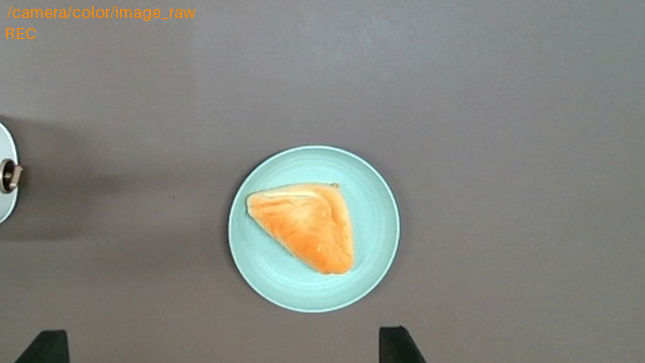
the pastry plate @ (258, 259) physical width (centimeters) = 20
